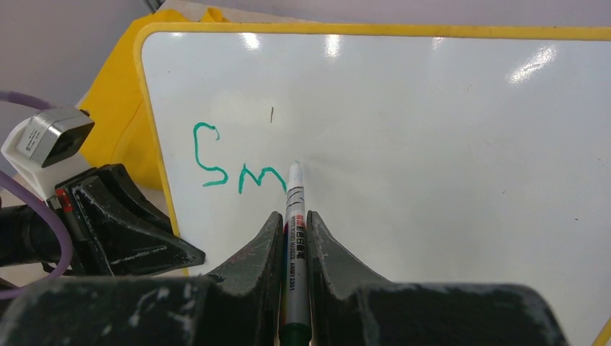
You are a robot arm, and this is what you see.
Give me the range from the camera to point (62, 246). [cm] 23.7 cm
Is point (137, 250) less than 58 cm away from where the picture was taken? yes
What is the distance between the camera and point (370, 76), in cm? 18.4 cm
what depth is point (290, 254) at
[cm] 11.3 cm
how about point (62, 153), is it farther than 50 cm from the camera no
